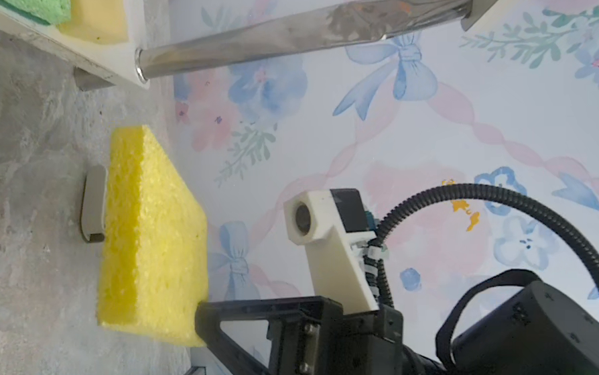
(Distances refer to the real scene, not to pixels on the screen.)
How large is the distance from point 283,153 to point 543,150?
353mm

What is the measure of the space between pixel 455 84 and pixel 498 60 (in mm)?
64

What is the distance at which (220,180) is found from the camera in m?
0.772

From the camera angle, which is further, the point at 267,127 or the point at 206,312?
the point at 267,127

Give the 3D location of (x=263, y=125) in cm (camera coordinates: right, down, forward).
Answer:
(-6.7, -9.9, 77.7)

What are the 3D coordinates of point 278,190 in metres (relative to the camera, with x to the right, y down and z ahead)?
(-0.042, 0.004, 0.764)

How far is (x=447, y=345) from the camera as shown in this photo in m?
0.325

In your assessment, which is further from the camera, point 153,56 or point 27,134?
point 153,56

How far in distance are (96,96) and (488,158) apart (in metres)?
0.566

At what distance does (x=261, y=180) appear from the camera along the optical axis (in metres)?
0.768

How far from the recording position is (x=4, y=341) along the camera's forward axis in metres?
0.265

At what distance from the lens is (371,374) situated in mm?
259

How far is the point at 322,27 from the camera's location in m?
0.385

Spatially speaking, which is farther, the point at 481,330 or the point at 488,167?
the point at 488,167

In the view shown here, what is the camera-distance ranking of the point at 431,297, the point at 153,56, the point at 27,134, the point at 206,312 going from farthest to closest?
the point at 431,297 > the point at 153,56 > the point at 27,134 > the point at 206,312

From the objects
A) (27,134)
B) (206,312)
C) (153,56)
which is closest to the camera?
(206,312)

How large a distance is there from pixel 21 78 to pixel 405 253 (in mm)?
590

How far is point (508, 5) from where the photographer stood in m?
0.337

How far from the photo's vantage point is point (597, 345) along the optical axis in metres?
0.297

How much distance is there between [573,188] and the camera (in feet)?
2.422

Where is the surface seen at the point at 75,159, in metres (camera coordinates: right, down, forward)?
(-0.204, -0.024, 0.374)

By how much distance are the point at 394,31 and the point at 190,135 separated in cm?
47.9

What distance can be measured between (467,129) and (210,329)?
594 millimetres
